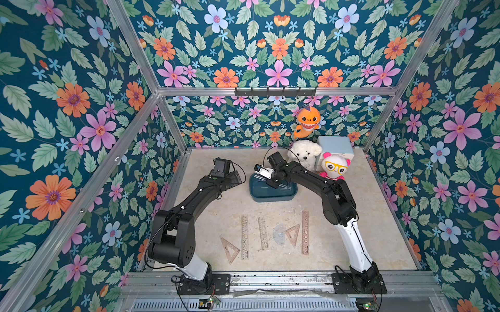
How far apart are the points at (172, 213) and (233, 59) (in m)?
0.702
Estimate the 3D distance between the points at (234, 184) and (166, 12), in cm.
71.0
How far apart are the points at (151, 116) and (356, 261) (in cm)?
108.5
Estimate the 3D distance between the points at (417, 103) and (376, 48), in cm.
30.5
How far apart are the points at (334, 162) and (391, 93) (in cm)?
44.2
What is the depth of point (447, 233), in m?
0.724
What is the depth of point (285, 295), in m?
0.726
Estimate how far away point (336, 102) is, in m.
1.025
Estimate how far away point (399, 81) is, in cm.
92.2
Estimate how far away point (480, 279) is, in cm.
61.2
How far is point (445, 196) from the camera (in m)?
0.733
